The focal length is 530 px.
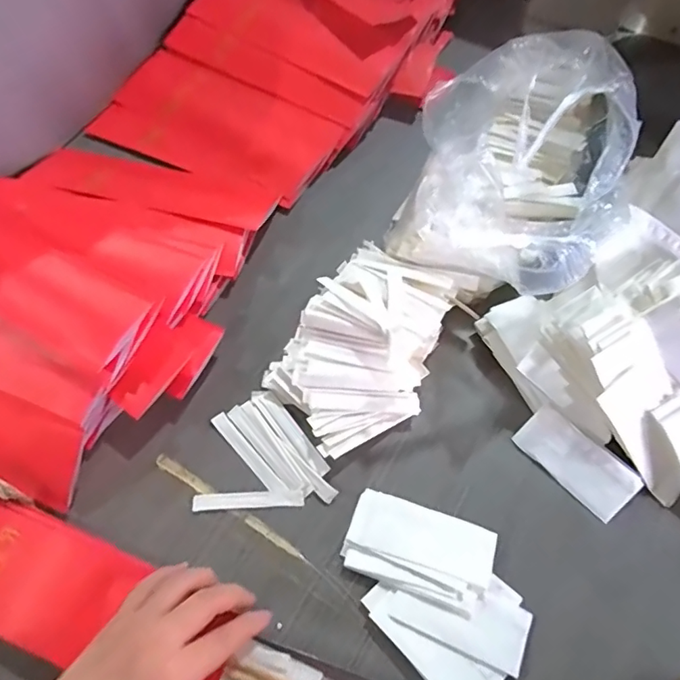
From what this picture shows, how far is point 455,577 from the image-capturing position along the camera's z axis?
15.47 inches

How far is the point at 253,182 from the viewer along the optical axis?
0.581 m

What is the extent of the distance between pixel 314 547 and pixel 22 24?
542mm

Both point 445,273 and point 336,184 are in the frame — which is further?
point 336,184

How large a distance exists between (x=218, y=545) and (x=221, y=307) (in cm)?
22.0

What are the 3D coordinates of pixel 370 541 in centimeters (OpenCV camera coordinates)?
(2.4, 15.7, 41.2)

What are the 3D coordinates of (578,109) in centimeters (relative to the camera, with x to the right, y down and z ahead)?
(25.0, -24.2, 55.3)

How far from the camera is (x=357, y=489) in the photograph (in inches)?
17.21

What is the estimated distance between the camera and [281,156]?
58.9 centimetres

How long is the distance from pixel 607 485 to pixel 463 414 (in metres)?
0.126

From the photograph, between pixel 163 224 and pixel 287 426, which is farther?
pixel 163 224

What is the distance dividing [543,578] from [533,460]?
0.302 ft

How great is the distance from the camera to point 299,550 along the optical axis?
42.0 cm

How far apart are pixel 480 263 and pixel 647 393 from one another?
16.9 cm

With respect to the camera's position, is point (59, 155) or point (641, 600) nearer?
point (641, 600)

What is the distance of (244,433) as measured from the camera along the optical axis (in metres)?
0.461

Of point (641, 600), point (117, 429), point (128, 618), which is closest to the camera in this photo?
point (128, 618)

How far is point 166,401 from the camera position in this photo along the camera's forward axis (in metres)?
0.473

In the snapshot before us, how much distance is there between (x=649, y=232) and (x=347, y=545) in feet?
1.203

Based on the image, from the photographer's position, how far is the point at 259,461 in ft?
1.479

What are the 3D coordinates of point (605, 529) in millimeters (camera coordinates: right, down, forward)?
(213, 152, 422)

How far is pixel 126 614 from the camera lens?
0.348 m

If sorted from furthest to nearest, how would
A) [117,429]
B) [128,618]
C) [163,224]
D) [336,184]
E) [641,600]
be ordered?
[336,184]
[163,224]
[117,429]
[641,600]
[128,618]
